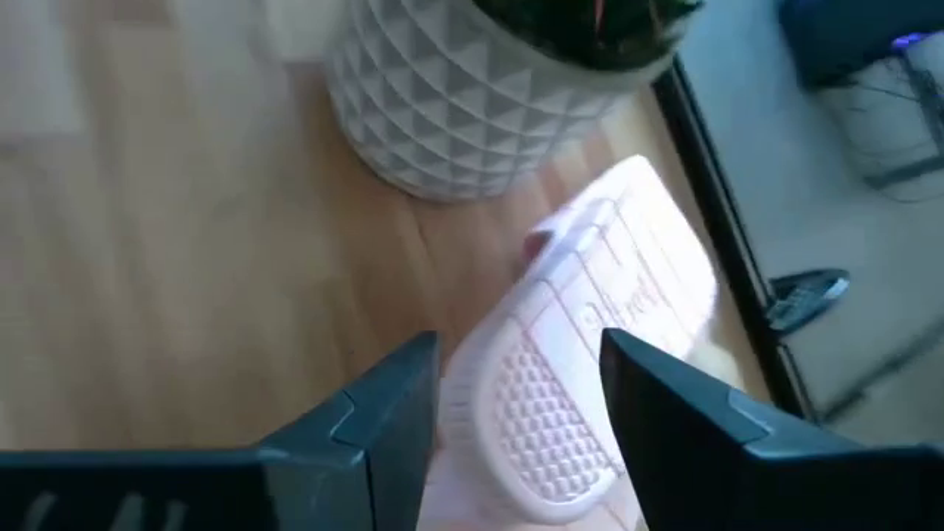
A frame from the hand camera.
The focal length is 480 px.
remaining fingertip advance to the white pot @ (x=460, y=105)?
It's 9.6 centimeters.

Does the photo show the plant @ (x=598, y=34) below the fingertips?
No.

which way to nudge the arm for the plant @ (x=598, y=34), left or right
I'm going with right.

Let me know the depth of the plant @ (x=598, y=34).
Maybe 15.5 centimeters.

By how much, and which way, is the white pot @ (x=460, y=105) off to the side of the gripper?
1.8 centimeters left, approximately.

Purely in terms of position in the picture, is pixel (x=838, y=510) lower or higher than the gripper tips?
Pixel (x=838, y=510) is lower in the picture.

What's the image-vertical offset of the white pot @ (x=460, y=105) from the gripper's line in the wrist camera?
Nudge it 4.9 centimeters up.

